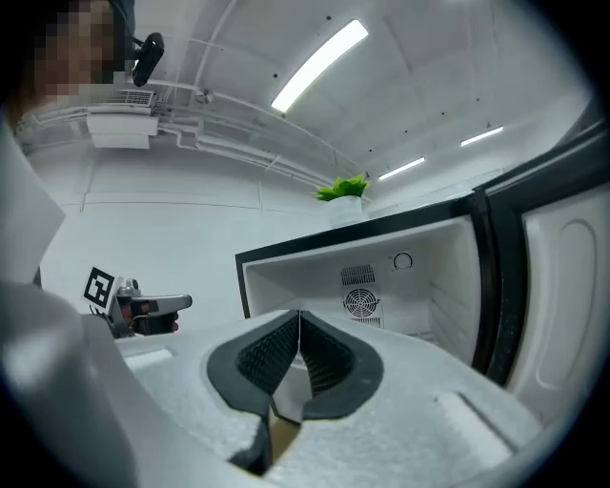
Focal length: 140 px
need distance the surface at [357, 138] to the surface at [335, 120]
0.82 m
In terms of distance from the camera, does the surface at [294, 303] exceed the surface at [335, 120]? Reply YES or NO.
NO
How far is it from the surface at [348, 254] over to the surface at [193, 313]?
1.96 m
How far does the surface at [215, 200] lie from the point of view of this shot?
1.93 m
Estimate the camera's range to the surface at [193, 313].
1.40 m
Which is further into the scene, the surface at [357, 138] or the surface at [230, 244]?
The surface at [357, 138]
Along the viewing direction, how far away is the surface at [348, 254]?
0.38 m
